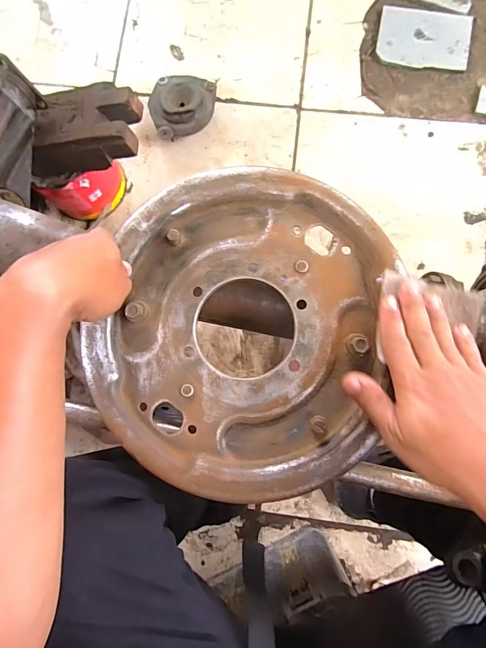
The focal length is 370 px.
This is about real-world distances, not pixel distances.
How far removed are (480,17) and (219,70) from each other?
57.5 cm

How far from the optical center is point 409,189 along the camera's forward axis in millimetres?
744

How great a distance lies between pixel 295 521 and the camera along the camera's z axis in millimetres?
651

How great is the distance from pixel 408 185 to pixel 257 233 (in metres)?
0.541

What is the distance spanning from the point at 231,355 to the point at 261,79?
1.916 ft

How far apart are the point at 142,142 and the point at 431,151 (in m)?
0.590

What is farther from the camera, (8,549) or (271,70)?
(271,70)

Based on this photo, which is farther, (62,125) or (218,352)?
(218,352)

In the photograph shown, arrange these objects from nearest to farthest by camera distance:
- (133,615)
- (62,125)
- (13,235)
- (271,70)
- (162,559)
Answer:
(133,615) < (162,559) < (13,235) < (62,125) < (271,70)

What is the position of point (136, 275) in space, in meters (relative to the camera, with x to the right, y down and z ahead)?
(-0.104, -0.047, 0.356)

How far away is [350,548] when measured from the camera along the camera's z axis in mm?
642

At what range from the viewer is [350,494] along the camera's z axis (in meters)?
0.588

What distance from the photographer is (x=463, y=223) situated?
0.723m

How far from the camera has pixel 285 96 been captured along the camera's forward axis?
766mm

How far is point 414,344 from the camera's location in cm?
30.1

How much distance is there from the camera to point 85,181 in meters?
0.637

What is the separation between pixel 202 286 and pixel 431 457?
233 mm

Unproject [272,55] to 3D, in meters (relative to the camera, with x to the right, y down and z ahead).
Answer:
(0.063, -0.572, 0.780)

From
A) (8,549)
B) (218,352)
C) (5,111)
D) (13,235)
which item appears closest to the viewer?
(8,549)

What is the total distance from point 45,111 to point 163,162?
0.242 m

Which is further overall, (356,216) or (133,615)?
(356,216)

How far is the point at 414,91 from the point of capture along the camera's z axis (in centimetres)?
76.1

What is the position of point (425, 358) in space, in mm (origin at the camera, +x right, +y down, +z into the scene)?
(146, 27, 293)
